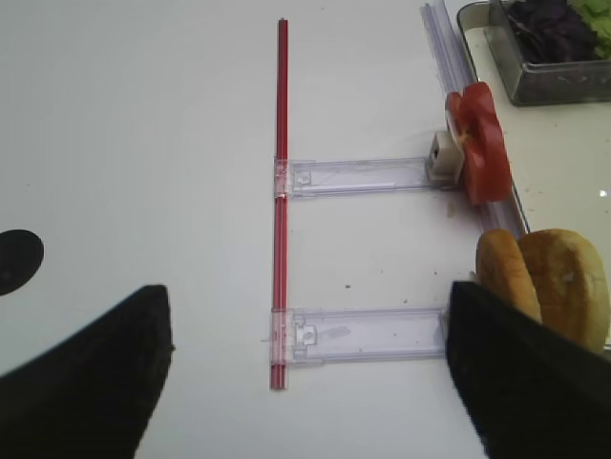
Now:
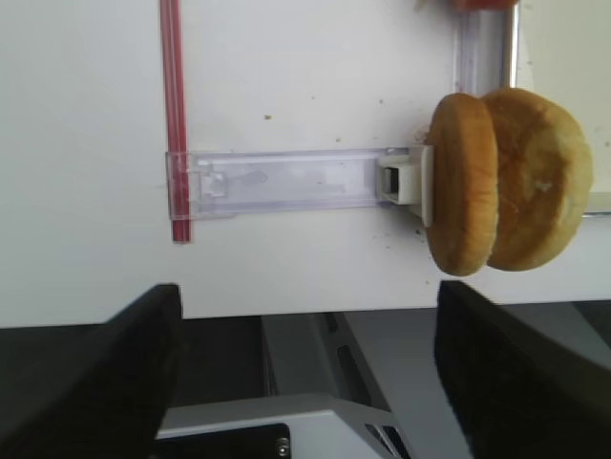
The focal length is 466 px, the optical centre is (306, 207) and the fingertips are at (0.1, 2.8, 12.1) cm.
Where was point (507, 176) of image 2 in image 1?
[544, 289]
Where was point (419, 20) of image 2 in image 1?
[453, 222]
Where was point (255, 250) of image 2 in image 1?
[341, 396]
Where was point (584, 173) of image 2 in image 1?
[592, 254]
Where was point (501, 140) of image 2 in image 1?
[529, 265]
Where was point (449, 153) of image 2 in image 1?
[489, 269]
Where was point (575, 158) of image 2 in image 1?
[580, 247]
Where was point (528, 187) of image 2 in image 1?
[560, 286]
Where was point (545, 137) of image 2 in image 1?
[556, 244]
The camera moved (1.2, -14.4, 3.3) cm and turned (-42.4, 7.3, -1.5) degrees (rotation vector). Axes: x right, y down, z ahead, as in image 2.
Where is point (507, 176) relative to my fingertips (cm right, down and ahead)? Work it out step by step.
Match in image 1: (544, 289)
Lens distortion: small
Without the rotation = (544, 289) rotated by (42.4, -7.3, 1.5) degrees = (504, -76)
Parallax in y = -76 - 176 = -252 px
Pixels from centre = -76 - 207 = -283 px
Depth = (focal length · move down - pixels from centre · move ahead) / parallax = (466 · (-14.4) - (-283) · 3.3) / (-252) = (-6710.4 - (-933.9)) / (-252) = -5776.5 / (-252) = 22.9 cm
Right of the camera = (x - centre x) · depth / focal length = (507 - 306) · 22.9 / 466 = 9.9 cm
Down from the camera = (y - centre y) · depth / focal length = (176 - 207) · 22.9 / 466 = -1.5 cm
From the fingertips = (right, down, depth) - fingertips = (9.9, -1.5, 22.9) - (0.1, 2.8, 12.1) = (9.8, -4.3, 10.8) cm
Is that point where the fingertips would close? no
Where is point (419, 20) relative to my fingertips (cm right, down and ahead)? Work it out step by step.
Match in image 1: (453, 222)
Lens distortion: small
Without the rotation = (453, 222) rotated by (42.4, -7.3, 1.5) degrees = (426, -179)
Parallax in y = -179 - 20 = -199 px
Pixels from centre = -179 - 207 = -386 px
Depth = (focal length · move down - pixels from centre · move ahead) / parallax = (466 · (-14.4) - (-386) · 3.3) / (-199) = (-6710.4 - (-1273.8)) / (-199) = -5436.6 / (-199) = 27.3 cm
Right of the camera ≈ 6.6 cm
Down from the camera ≈ -10.8 cm
From the fingertips = (right, down, depth) - fingertips = (6.6, -10.8, 27.3) - (0.1, 2.8, 12.1) = (6.5, -13.6, 15.2) cm
Is that point where the fingertips would close? no
